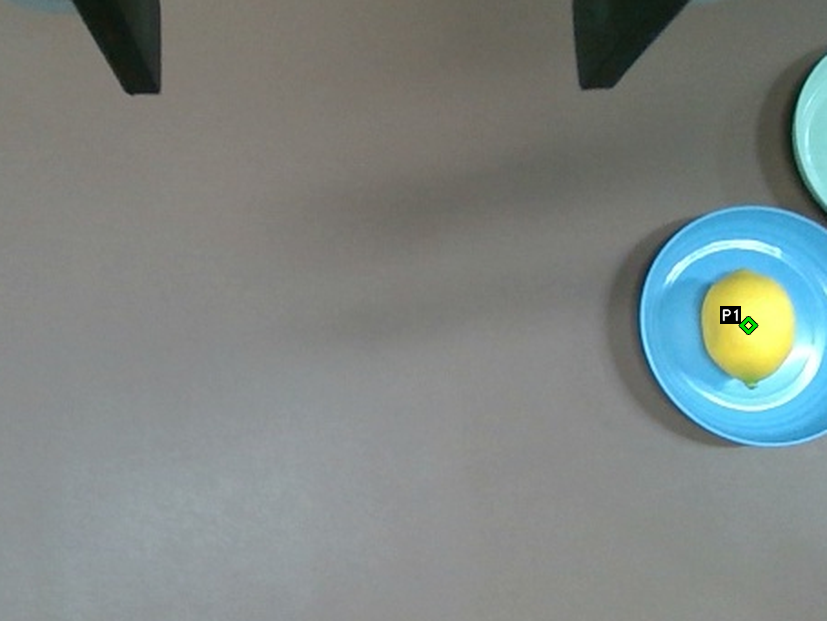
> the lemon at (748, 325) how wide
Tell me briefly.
About 3.0 inches, judging by the image.
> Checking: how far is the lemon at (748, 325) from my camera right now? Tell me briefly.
Close to 20.9 inches.
